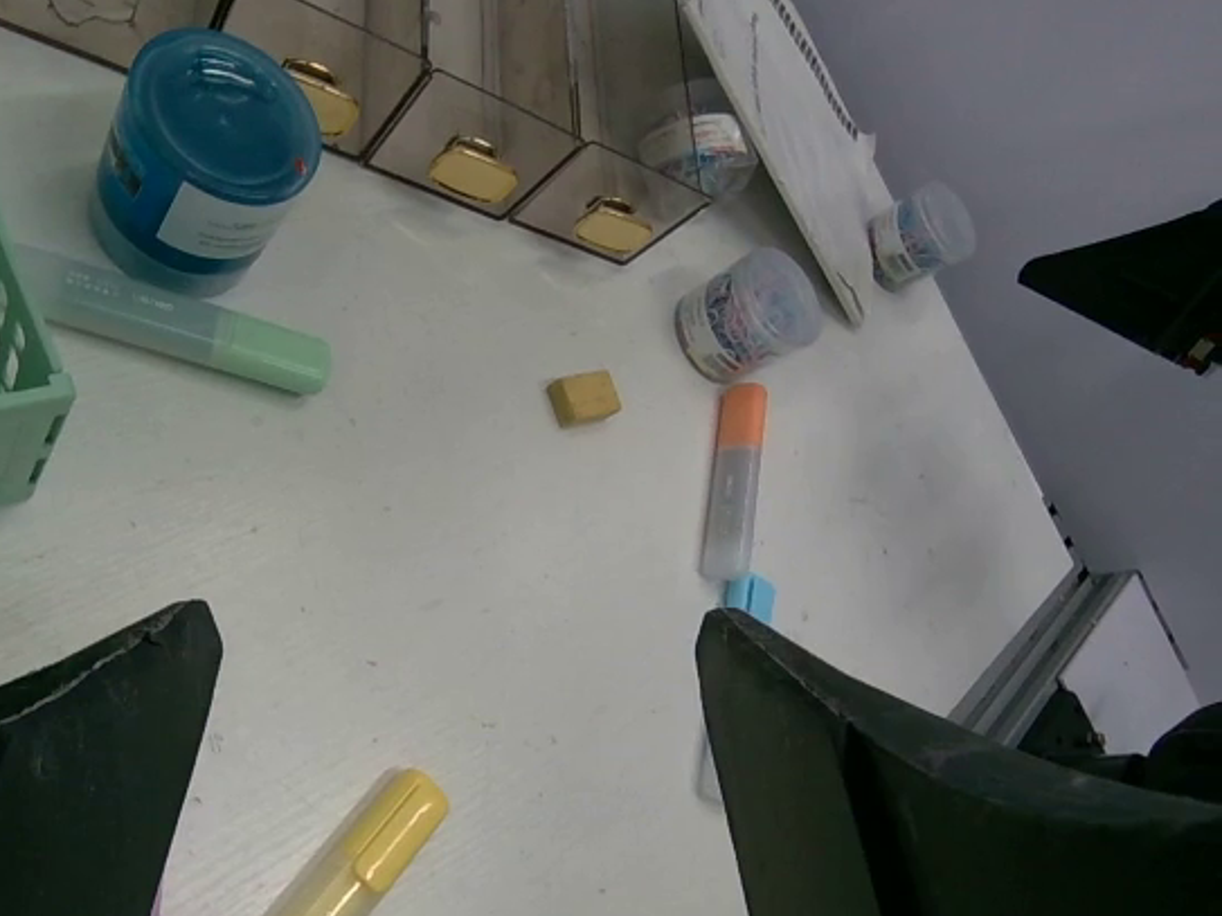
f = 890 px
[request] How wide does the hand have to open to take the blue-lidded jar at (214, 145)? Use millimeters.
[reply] Width-wise, the blue-lidded jar at (214, 145) comes in at 61 millimeters.
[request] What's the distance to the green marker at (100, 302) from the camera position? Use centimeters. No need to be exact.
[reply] The camera sees the green marker at (100, 302) at a depth of 31 centimeters.
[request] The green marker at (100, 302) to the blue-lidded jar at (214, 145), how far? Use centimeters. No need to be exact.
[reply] The segment joining the green marker at (100, 302) and the blue-lidded jar at (214, 145) has a length of 7 centimeters.
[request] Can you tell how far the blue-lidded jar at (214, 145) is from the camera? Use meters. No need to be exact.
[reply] The blue-lidded jar at (214, 145) has a depth from the camera of 0.28 meters.
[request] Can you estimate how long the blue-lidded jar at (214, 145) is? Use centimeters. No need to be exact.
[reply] Measured along its longest side, the blue-lidded jar at (214, 145) is about 9 centimeters.
